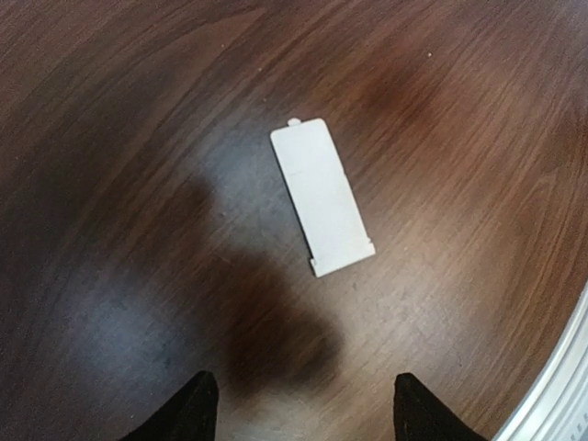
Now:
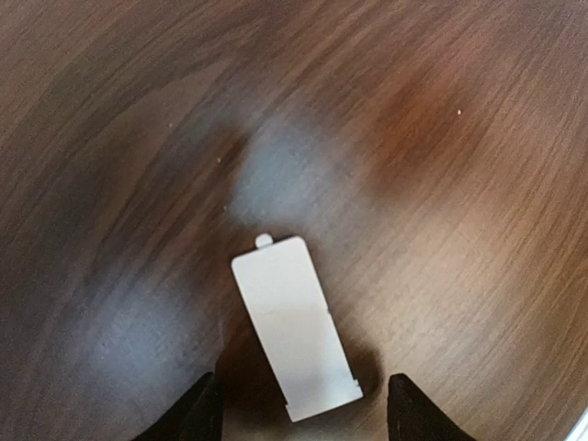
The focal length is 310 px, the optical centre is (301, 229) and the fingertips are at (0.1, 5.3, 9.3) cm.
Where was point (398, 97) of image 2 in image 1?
[385, 41]
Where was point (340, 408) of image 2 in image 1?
[357, 264]
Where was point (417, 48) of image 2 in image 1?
[398, 11]
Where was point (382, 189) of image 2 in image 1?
[377, 96]
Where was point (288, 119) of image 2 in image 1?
[309, 48]
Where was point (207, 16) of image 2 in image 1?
out of view
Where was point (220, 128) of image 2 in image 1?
[260, 50]
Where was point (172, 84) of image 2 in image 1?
[222, 21]
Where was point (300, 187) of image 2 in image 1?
[319, 90]
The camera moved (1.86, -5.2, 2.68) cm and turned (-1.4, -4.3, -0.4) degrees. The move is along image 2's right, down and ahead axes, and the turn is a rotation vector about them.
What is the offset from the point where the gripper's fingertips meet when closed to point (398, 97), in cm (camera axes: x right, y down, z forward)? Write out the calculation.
Match in image 1: (385, 41)
Lens distortion: too large to triangulate
Depth ≈ 10.4 cm
Right of the camera ≈ 3.6 cm
Down from the camera ≈ -4.9 cm
Offset = (right, down, depth) − fingertips = (3.6, -4.9, 10.4) − (0.1, 5.3, 9.3) = (3.5, -10.2, 1.1) cm
Between the fingers? no
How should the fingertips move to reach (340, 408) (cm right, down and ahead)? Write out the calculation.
Match in image 1: (357, 264)
Lens distortion: too large to triangulate
Depth ≈ 10.0 cm
Right of the camera ≈ 1.4 cm
Down from the camera ≈ 6.5 cm
Offset = (right, down, depth) − fingertips = (1.4, 6.5, 10.0) − (0.1, 5.3, 9.3) = (1.3, 1.2, 0.7) cm
Between the fingers? maybe
